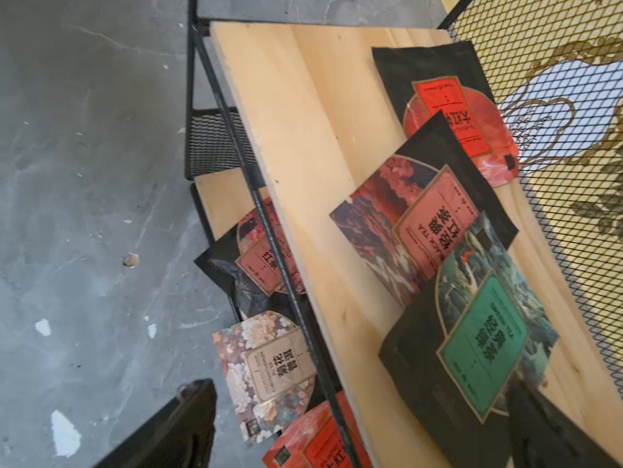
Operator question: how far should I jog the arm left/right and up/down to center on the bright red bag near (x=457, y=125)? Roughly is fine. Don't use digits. Six centimetres to the right; six centimetres up
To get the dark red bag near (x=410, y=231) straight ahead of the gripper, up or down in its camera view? Up
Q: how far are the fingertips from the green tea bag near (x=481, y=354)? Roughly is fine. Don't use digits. Seven centimetres
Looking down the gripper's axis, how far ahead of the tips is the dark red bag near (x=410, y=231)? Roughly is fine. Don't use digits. Six centimetres
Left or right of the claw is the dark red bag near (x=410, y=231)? Right
